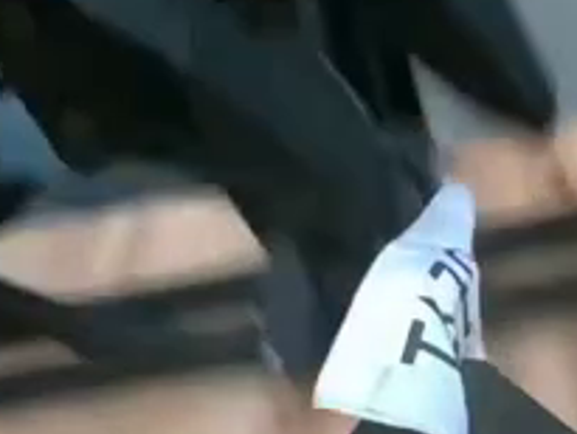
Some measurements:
farther target (the spot at column 97, row 277, the spot at column 561, row 35)	the spot at column 561, row 35
the spot at column 49, row 111 depth estimate	16 cm
sensor-to-spot at column 144, row 153 distance	17 cm
the spot at column 153, row 54 camera range	14 cm
camera depth of the spot at column 243, row 336	57 cm
the spot at column 133, row 317 camera depth	59 cm
spatial distance the spot at column 561, row 35 to the spot at column 133, row 317	189 cm
